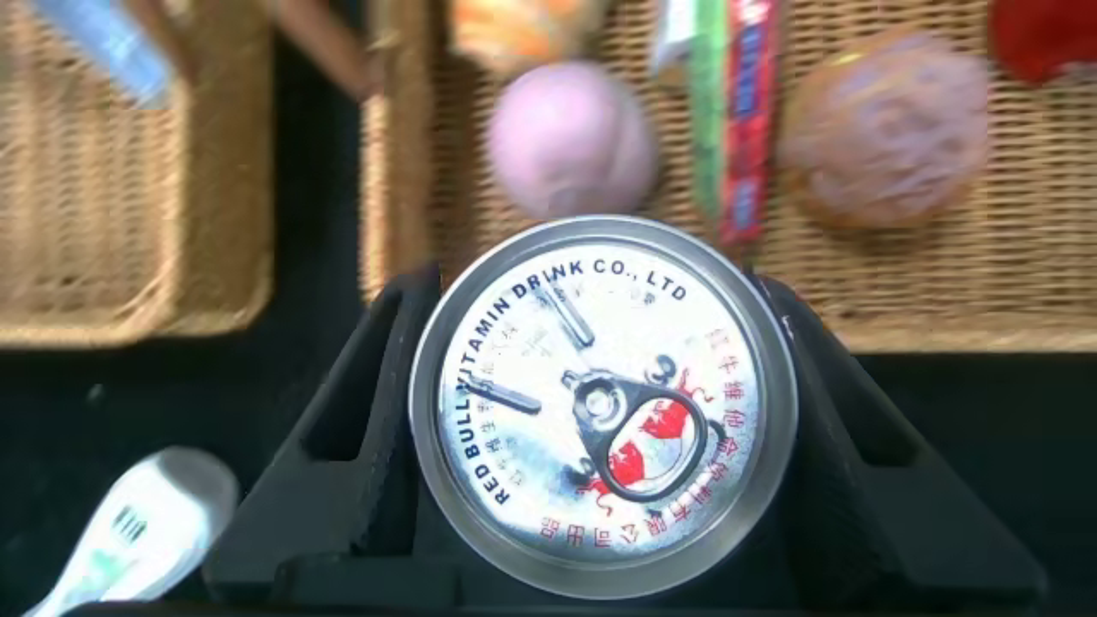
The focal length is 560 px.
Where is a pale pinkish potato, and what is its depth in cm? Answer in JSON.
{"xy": [569, 136], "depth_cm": 19.9}
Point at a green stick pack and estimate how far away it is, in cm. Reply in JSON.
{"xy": [708, 105], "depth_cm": 20.6}
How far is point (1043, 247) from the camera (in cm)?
25.2
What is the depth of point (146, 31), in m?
0.169
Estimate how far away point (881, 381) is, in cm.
25.6
